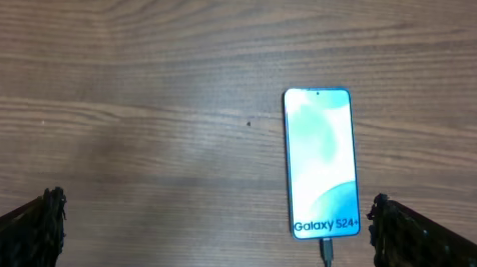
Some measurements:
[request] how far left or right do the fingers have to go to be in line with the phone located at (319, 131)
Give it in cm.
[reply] Right: 10.5 cm.
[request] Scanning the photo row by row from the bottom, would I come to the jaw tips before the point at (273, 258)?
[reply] No.
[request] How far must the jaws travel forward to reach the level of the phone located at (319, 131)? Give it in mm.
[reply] 228 mm.
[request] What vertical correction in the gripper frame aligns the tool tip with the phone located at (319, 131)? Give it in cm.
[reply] Down: 11.3 cm.
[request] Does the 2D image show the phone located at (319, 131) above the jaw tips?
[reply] Yes.
